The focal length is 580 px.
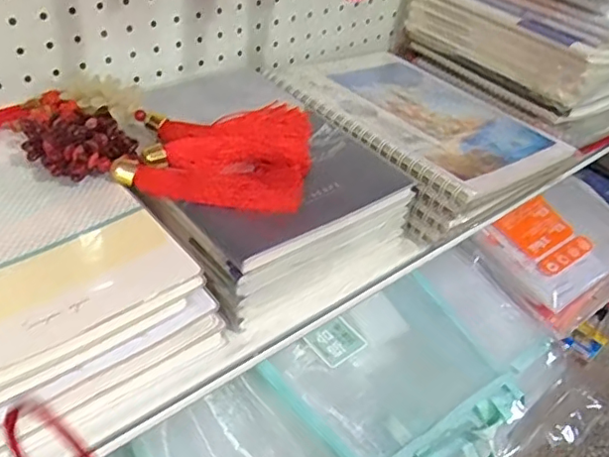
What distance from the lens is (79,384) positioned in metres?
0.36

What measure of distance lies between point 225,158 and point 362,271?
0.15m

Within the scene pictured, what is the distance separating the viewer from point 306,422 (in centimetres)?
55.8

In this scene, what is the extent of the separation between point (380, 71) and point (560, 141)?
0.23 metres

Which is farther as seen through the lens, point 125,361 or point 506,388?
point 506,388

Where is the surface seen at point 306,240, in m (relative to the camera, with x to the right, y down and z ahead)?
(0.002, 0.010, 0.447)

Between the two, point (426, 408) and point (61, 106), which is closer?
point (61, 106)

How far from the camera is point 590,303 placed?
0.83 meters

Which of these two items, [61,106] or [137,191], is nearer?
[137,191]

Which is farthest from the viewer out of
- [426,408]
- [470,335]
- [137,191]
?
[470,335]

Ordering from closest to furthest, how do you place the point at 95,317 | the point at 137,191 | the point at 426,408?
the point at 95,317
the point at 137,191
the point at 426,408

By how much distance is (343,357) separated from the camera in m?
0.62

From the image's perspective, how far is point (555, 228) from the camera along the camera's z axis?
0.89m

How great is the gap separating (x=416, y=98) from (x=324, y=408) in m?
0.36

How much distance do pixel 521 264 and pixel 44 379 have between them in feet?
2.27

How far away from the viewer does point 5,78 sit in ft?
1.66

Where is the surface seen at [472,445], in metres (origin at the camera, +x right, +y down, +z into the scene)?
(0.175, 0.225, 0.582)

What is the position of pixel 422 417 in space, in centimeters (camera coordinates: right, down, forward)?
(12.2, 19.6, 58.3)

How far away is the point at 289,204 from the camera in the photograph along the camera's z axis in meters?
0.45

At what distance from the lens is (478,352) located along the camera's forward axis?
2.174 feet

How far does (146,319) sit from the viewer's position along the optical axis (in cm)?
37.6

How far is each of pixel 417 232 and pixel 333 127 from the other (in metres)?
0.13

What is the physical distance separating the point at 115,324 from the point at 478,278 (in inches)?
19.78
